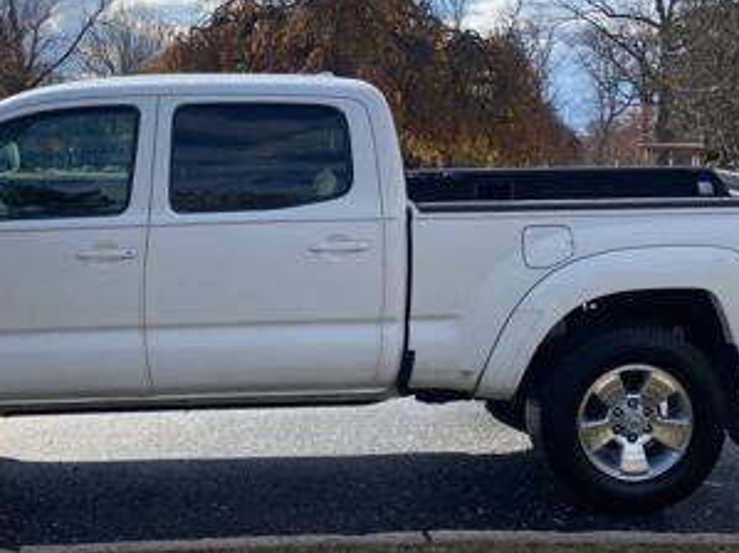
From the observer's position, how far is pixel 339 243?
15.4 feet

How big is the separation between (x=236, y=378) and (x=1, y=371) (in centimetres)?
98

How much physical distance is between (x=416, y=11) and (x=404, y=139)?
2316mm

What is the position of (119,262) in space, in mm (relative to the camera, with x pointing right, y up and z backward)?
(-1035, 55, -4518)

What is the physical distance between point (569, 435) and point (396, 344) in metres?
0.86

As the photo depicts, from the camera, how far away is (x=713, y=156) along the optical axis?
38.0 ft

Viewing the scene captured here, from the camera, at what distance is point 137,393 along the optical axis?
4.68m

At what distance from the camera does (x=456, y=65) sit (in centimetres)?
1993

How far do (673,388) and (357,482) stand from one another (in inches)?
63.2

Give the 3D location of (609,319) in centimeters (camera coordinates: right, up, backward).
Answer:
(106, -18, -510)

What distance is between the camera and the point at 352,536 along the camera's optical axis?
458cm

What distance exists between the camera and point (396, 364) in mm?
4828

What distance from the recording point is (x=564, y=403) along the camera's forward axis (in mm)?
4952

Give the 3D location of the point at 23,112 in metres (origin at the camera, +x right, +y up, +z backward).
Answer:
(-1.48, 0.70, -4.59)

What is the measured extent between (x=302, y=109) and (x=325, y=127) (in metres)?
0.13

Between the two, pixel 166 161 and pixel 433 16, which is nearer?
pixel 166 161

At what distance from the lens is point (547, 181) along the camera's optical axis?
20.1 ft

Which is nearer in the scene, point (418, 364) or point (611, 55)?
point (418, 364)

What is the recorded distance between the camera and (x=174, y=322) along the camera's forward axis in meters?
4.62

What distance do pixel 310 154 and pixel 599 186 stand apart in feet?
6.61

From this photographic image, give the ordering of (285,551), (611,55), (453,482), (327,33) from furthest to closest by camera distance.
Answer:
(611,55)
(327,33)
(453,482)
(285,551)

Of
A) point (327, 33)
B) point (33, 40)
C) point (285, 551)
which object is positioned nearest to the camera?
point (285, 551)
